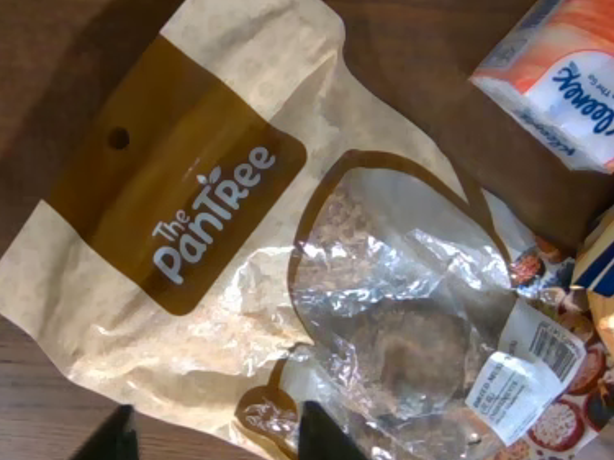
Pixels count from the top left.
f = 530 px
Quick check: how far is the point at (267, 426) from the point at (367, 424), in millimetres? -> 37 mm
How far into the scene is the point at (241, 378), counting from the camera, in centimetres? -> 19.3 cm
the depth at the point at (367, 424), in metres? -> 0.201 m
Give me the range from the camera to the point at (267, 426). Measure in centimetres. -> 19.3 cm
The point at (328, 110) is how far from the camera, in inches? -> 7.2 in
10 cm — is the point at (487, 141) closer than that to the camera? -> no
